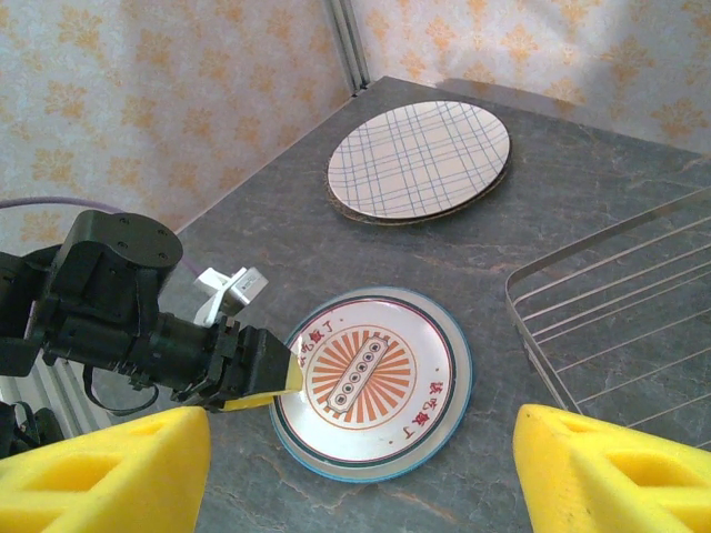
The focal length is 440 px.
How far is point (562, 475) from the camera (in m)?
0.073
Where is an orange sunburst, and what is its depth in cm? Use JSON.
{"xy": [372, 379], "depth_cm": 42.9}
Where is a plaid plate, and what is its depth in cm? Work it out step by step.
Position in the image: (421, 161)
Endpoints: (327, 183), (510, 141)
Span in the image = √((510 - 327)² + (183 - 141)²) = 188 px
Real span ≈ 25.4 cm
Distance = focal length · real span / span in the image = 440 · 25.4 / 188 = 59.4 cm
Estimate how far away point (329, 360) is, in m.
0.455
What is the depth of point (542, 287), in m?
0.460
